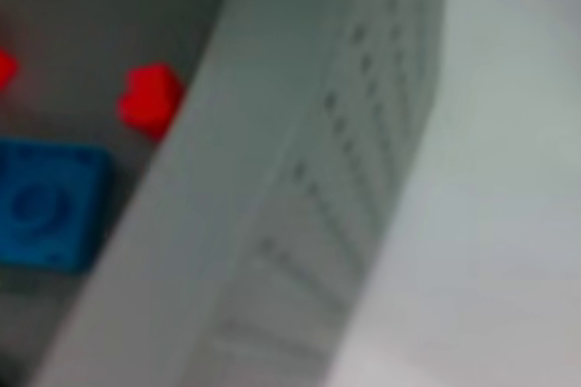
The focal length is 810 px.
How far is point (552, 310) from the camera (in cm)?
21.6
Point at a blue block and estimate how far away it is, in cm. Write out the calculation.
Pixel: (39, 205)
Endpoints: (34, 267), (50, 143)
Size in the image = √((50 − 34)² + (267 − 143)²) = 125 px
Physical size ≈ 3.3 cm
Depth = focal length × physical size / size in the image = 810 × 3.3 / 125 = 21.4 cm
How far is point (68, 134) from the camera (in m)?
0.235
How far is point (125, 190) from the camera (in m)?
0.228
